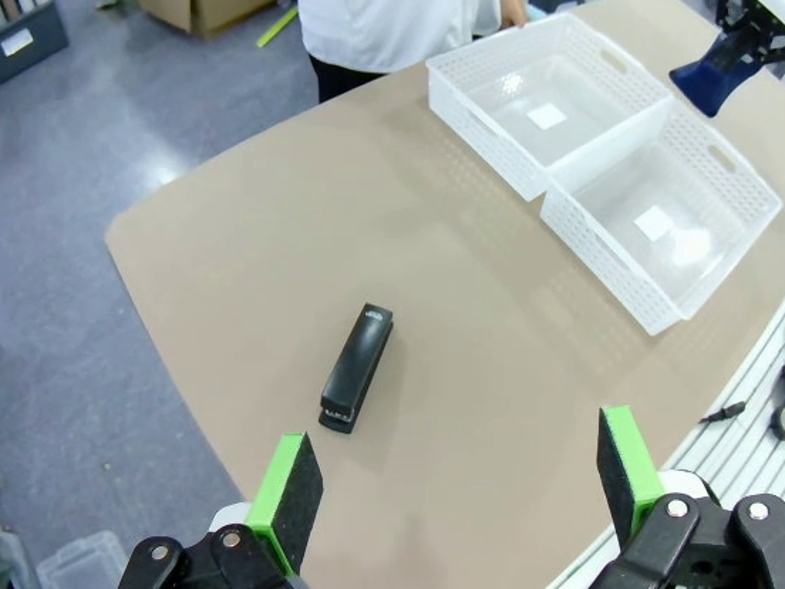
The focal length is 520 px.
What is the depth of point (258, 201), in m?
0.573
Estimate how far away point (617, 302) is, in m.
0.550
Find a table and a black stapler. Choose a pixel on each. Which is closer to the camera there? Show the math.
Table: pixel (233, 268), depth ≈ 53.3 cm
Black stapler: pixel (357, 369), depth ≈ 44.3 cm
Depths: 44.3 < 53.3
Closer: black stapler
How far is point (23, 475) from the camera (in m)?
1.181
